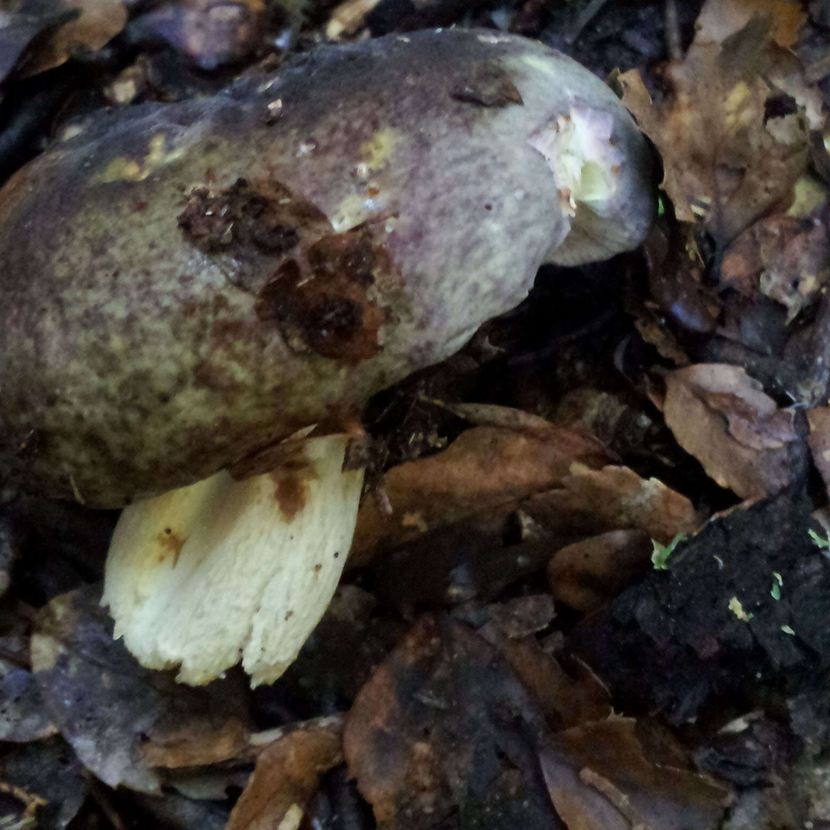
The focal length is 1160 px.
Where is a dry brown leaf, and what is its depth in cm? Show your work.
Position in the image: (472, 482)
Edges: (354, 534), (591, 437)
Span in the image = sqrt((591 - 354)^2 + (534 - 437)^2) = 256 px
Physical span ≈ 3.5 cm
Depth = focal length * physical span / span in the image = 1160 * 3.5 / 256 = 15.9 cm
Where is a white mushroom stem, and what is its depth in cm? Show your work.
Position in the image: (234, 565)
Edges: (127, 641), (361, 474)
Span in the image = sqrt((361 - 127)^2 + (641 - 474)^2) = 287 px
Physical span ≈ 3.6 cm
Depth = focal length * physical span / span in the image = 1160 * 3.6 / 287 = 14.6 cm
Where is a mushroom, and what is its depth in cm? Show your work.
Position in the image: (267, 308)
Edges: (50, 493), (560, 55)
Span in the image = sqrt((560 - 50)^2 + (493 - 55)^2) = 672 px
Physical span ≈ 7.4 cm
Depth = focal length * physical span / span in the image = 1160 * 7.4 / 672 = 12.8 cm
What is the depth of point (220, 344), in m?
0.124
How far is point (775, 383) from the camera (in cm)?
15.6
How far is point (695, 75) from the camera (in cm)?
16.2
